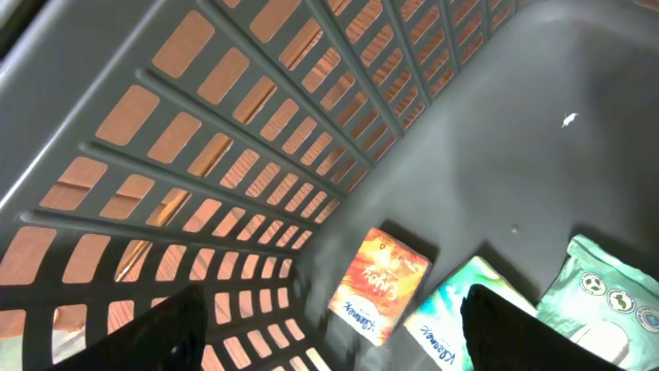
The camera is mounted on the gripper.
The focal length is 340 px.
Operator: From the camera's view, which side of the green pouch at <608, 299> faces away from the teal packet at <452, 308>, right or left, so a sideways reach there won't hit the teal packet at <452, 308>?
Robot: Right
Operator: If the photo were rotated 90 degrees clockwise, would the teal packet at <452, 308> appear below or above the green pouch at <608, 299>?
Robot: Above
